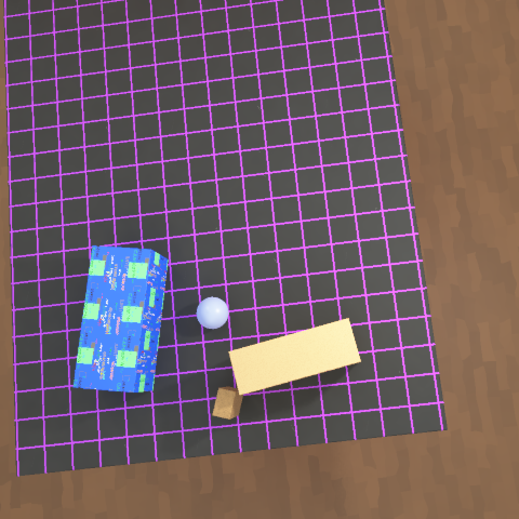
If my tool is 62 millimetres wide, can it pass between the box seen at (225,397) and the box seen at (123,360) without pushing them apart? Yes
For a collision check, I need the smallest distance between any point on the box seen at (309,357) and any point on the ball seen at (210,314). Approx. 57 millimetres
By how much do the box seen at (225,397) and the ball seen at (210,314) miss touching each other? Approx. 104 millimetres
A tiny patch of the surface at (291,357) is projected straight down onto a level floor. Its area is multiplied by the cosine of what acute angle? Approx. 0°
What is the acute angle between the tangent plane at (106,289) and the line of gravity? Approx. 90°
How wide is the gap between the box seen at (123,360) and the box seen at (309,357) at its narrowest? Approx. 153 millimetres
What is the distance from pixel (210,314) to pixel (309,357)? Approx. 203 millimetres
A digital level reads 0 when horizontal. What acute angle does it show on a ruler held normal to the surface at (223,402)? Approx. 90°
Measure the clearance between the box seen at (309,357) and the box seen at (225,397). Approx. 10 millimetres
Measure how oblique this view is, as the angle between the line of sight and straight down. Approx. 13°
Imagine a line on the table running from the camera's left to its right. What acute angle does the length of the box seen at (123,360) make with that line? Approx. 85°
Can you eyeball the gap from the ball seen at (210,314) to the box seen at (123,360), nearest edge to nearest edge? Approx. 72 millimetres
